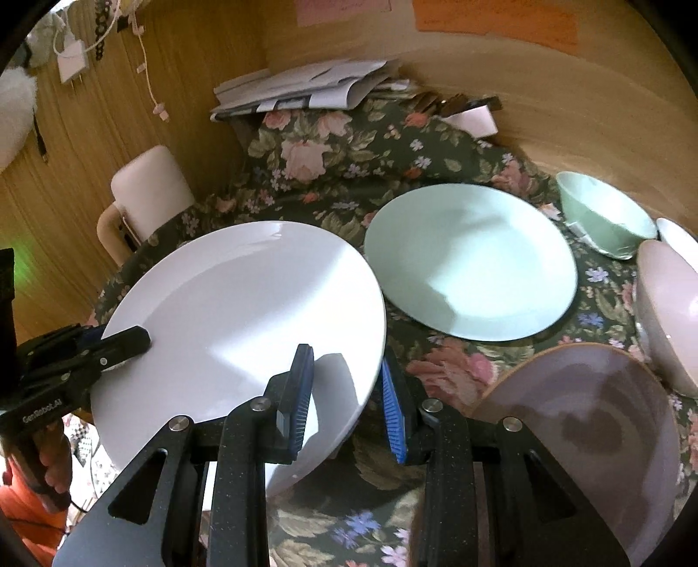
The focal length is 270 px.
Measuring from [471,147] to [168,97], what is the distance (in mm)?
357

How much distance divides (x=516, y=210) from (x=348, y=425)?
0.244 metres

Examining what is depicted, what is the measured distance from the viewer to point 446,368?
14.5 cm

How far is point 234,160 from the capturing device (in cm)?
33.4

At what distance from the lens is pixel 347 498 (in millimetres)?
106

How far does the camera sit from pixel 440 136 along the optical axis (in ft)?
0.704

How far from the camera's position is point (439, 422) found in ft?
0.219

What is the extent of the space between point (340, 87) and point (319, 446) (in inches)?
10.10

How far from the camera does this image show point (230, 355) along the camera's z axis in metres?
0.148

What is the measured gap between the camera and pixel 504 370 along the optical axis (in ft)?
0.440

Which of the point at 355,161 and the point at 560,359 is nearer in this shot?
the point at 560,359

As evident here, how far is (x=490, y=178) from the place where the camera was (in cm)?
23.2

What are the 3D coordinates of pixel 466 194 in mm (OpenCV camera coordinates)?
(126, -97, 242)

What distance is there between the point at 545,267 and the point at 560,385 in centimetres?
10.9

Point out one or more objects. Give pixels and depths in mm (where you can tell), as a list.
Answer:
- pinkish bowl [672,310]
- pale green plate [471,262]: 197 mm
- pinkish plate [580,428]
- green bowl [607,214]
- dark floral cloth [441,371]: 144 mm
- floral tablecloth [349,183]: 286 mm

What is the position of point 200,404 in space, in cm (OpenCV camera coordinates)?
(-7.9, 6.4, 12.6)

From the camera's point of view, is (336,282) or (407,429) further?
(336,282)

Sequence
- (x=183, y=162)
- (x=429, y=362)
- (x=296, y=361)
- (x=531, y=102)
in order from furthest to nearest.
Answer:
(x=183, y=162) → (x=531, y=102) → (x=429, y=362) → (x=296, y=361)
